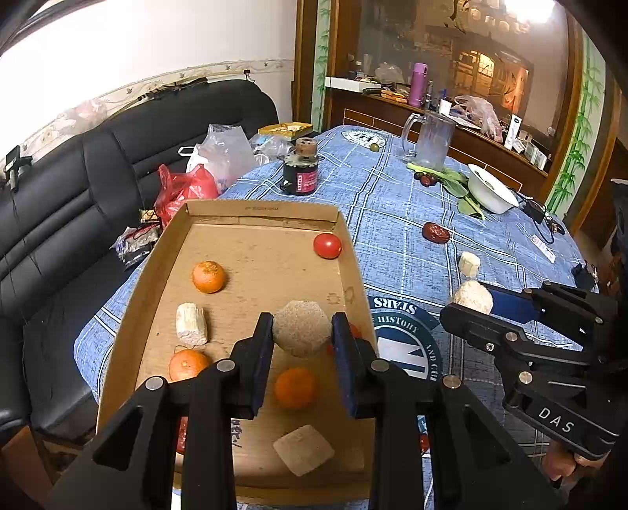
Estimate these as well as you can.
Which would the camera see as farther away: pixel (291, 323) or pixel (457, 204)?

Pixel (457, 204) is further.

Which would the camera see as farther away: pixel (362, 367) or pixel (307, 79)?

Pixel (307, 79) is further.

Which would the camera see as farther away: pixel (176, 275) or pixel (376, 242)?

Pixel (376, 242) is further.

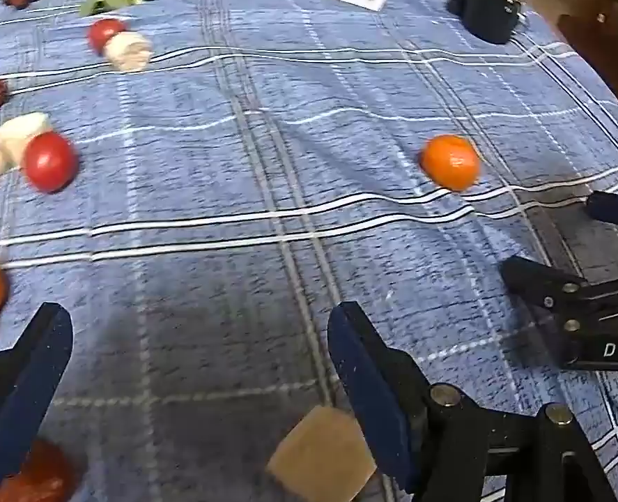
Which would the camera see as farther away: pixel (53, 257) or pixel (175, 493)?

Pixel (53, 257) is further.

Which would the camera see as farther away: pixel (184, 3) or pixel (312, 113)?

Pixel (184, 3) is further.

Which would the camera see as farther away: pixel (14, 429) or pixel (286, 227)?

Pixel (286, 227) is further.

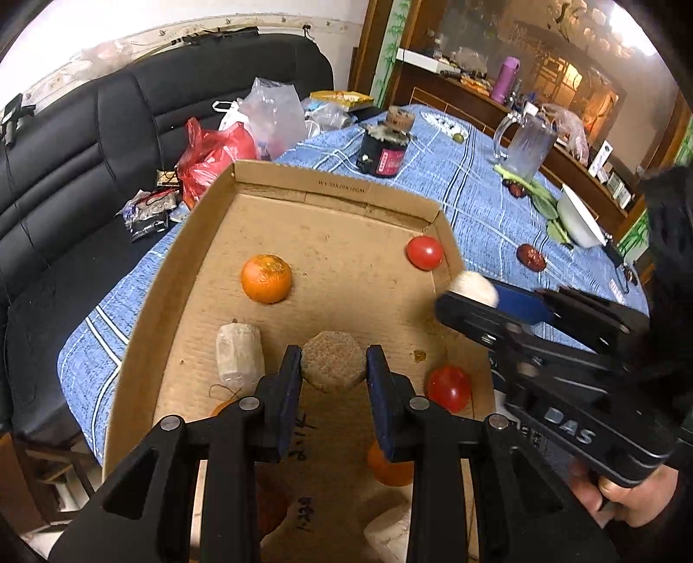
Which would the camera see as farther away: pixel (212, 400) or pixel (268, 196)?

Pixel (268, 196) is further.

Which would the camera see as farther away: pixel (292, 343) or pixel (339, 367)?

Pixel (292, 343) is further.

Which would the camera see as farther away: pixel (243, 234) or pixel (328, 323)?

Pixel (243, 234) is further.

